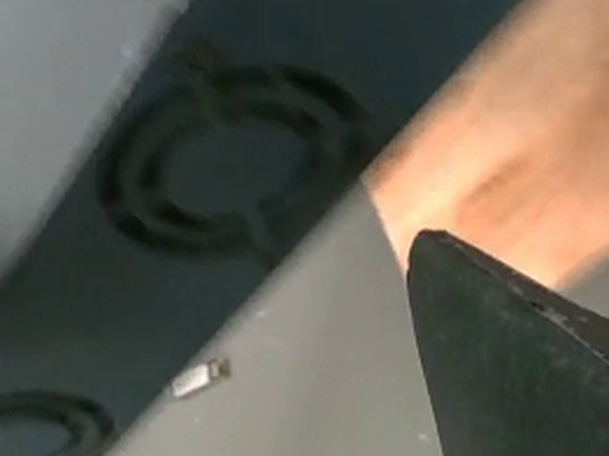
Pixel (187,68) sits 10.6 cm from the camera.
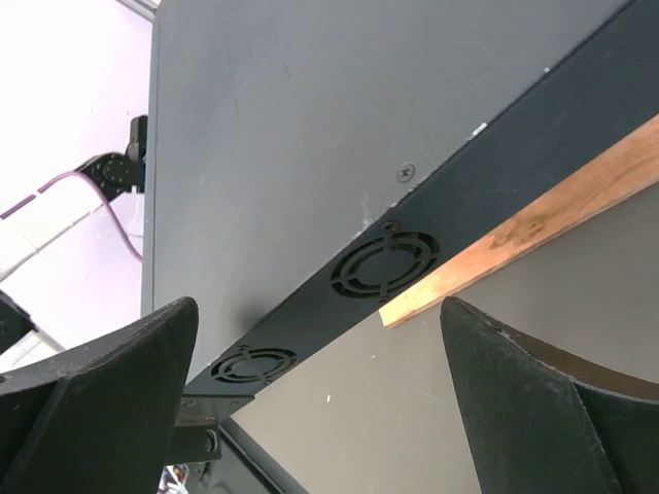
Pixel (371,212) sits 11.5 cm from the camera.
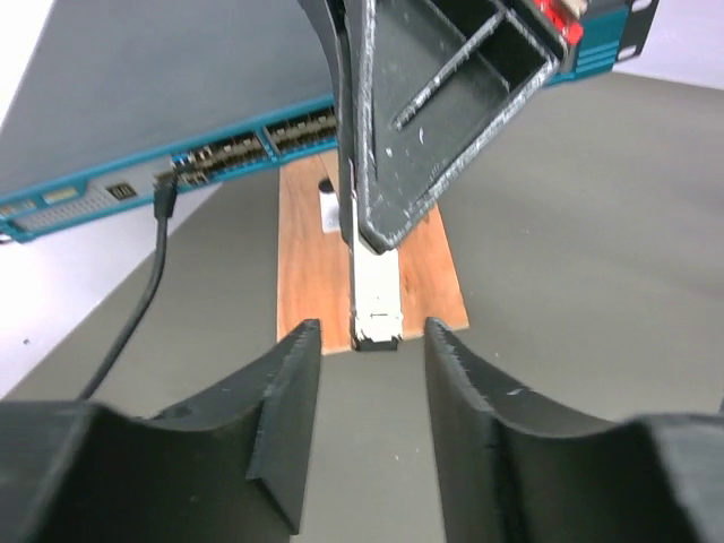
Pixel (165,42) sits 35.1 cm from the camera.
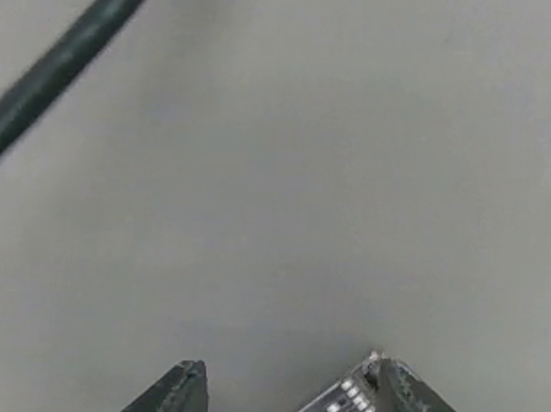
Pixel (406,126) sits 15.7 cm from the camera.
